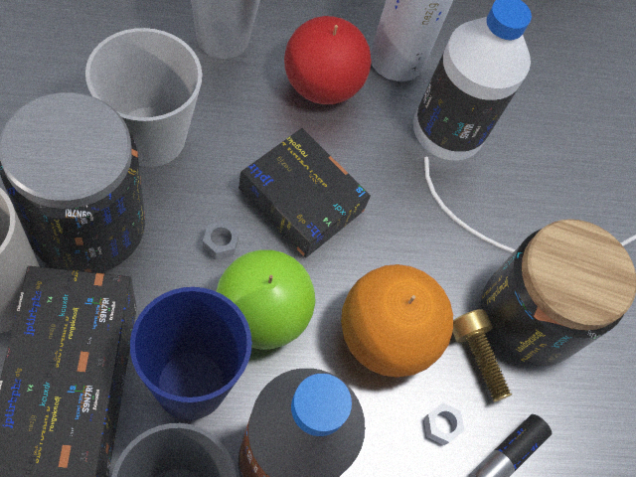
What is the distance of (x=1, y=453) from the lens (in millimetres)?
475

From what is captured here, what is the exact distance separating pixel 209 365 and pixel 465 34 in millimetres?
319

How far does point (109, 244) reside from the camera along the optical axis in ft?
1.844

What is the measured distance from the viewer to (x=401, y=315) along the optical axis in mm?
541

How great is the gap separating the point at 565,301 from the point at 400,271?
4.59 inches

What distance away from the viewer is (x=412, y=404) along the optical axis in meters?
0.593

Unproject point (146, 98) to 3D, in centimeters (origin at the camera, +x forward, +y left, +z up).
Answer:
(65.8, 14.5, 11.8)

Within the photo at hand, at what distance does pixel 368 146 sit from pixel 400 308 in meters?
0.196

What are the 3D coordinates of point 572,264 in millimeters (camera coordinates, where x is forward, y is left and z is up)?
(554, -182, -19)

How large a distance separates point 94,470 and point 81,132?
0.215 meters

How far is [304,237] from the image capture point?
0.608 metres

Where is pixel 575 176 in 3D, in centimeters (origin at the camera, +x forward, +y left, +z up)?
(70.7, -23.5, 5.7)

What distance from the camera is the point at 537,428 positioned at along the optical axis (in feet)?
1.895

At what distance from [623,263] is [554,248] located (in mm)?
53

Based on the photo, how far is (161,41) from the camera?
605mm

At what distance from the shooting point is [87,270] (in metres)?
0.586

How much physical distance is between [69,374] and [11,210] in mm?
111

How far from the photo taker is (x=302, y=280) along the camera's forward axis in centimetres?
55.8
